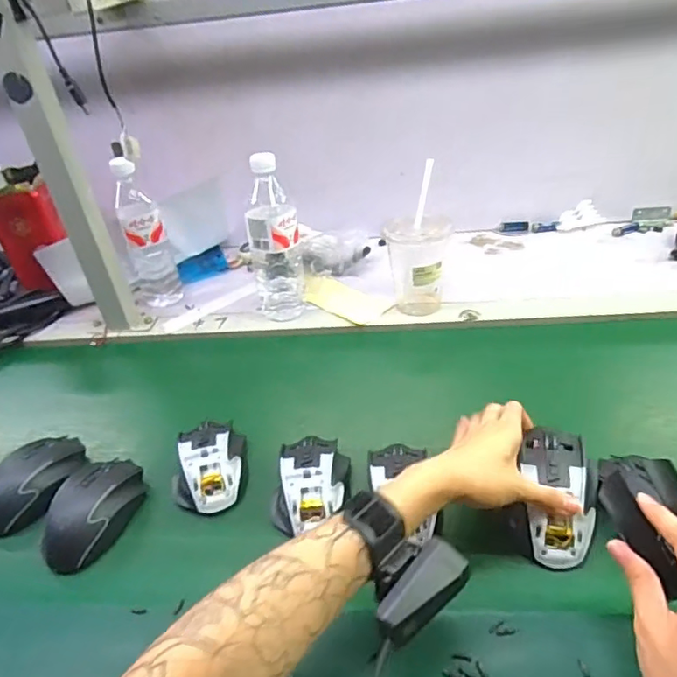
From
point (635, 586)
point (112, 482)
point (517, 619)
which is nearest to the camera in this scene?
point (635, 586)

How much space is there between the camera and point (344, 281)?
2.844 ft

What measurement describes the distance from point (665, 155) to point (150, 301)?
0.86 meters

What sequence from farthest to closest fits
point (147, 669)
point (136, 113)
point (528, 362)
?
1. point (136, 113)
2. point (528, 362)
3. point (147, 669)

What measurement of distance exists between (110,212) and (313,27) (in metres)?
0.41

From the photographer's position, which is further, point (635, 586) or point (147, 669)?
point (635, 586)

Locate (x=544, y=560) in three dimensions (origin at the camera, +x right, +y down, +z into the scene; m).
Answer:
(0.170, 0.182, 0.451)

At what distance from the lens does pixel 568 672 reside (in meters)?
0.38

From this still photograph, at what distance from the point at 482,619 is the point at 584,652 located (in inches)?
2.80

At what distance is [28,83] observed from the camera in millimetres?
608

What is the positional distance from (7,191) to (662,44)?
985mm

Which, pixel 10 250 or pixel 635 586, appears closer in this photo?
pixel 635 586

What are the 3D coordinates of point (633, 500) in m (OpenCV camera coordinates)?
(0.200, 0.110, 0.372)

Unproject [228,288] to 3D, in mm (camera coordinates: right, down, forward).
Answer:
(-179, -82, 892)

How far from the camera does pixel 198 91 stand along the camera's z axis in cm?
86.2

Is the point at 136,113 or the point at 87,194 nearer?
the point at 87,194

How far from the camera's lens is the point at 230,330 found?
0.79 meters

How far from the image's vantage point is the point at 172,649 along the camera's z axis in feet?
0.95

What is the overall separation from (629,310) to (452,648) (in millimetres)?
523

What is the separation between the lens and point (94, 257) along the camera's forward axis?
0.74 metres

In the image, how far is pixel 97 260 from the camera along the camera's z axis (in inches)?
29.28

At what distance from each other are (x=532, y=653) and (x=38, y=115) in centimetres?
72.1

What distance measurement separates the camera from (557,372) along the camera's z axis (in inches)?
29.86
